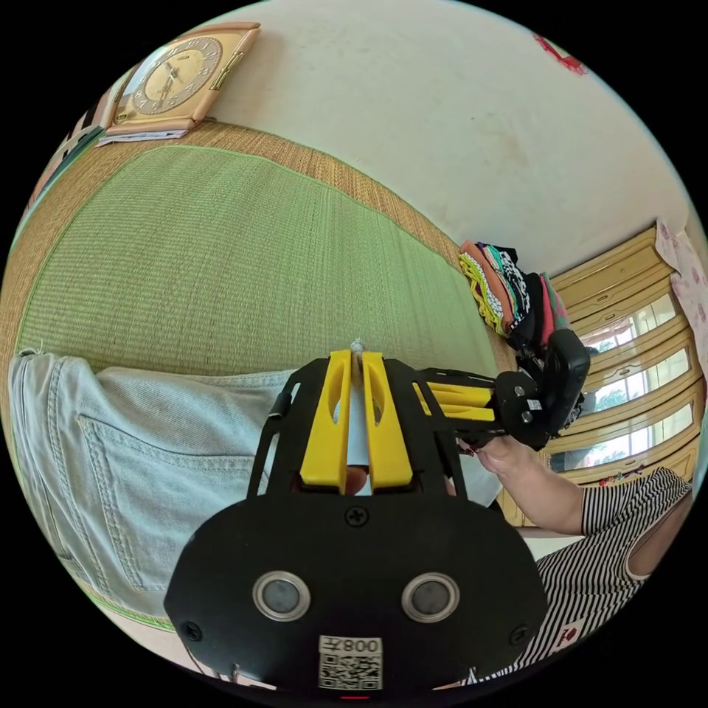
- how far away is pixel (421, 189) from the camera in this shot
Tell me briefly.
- I'd estimate 0.666 metres.
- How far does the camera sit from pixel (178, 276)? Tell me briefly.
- Estimated at 0.215 metres.
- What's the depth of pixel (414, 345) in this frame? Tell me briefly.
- The depth is 0.459 metres.
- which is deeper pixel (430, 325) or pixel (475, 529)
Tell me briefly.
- It's pixel (430, 325).
